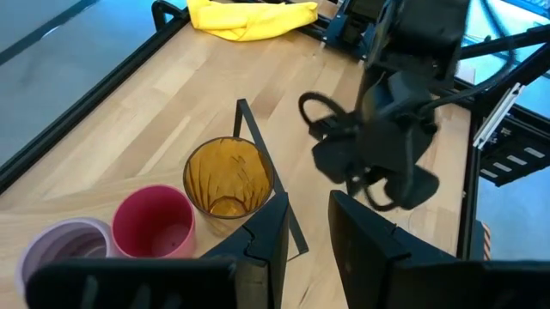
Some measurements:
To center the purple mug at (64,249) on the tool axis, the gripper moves 9.7 inches left and 5.6 inches down.
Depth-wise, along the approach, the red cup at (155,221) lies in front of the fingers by 7.6 inches.
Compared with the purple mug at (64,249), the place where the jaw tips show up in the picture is higher.
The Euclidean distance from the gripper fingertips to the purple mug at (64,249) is 12.7 inches.
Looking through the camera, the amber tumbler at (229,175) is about 14.3 inches away.
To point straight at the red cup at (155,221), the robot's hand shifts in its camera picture down.
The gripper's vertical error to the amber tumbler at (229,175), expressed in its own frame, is 3.6 inches down.
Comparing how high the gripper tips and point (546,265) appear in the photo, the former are higher.
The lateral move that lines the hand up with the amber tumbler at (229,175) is 2.9 inches left.
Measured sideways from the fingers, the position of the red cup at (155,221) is 6.3 inches left.
